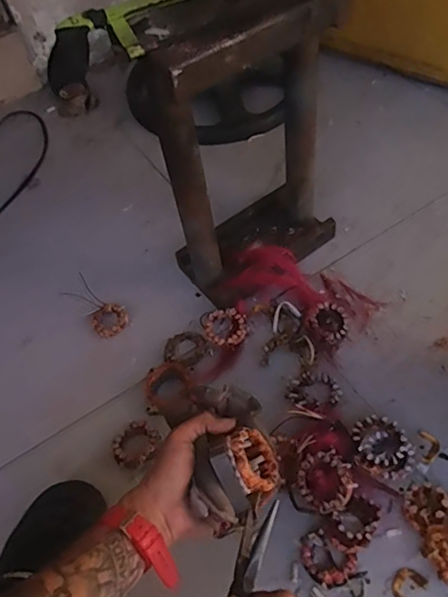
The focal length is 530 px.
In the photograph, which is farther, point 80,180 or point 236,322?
point 80,180

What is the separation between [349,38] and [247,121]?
0.950ft

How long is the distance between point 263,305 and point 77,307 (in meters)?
0.314

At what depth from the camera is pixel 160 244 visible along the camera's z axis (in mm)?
962

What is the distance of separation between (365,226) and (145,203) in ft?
1.358

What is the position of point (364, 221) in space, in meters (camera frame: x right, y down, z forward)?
(0.256, -0.140, 0.949)

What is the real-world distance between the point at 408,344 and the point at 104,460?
0.482 m

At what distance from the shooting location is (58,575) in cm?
40.7

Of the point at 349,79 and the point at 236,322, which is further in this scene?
the point at 349,79

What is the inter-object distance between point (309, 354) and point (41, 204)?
62.6 centimetres

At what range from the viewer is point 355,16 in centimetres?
107.7

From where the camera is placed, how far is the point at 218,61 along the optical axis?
53.8 centimetres

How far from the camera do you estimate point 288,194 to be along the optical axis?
925mm

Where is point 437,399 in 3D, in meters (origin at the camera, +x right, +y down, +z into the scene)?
(0.310, 0.146, 0.748)

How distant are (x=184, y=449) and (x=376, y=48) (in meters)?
0.984

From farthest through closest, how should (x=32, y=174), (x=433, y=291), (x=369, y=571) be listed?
(x=32, y=174) > (x=433, y=291) > (x=369, y=571)

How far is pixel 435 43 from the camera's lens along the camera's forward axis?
106.7 centimetres

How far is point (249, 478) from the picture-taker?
502mm

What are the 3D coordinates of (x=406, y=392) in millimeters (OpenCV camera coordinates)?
(268, 138, 757)

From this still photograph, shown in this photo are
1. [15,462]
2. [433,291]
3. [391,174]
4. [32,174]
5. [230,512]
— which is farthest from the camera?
[32,174]

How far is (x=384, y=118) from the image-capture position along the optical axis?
3.564 feet

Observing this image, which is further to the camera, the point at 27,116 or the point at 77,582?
the point at 27,116

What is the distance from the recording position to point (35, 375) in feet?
2.883
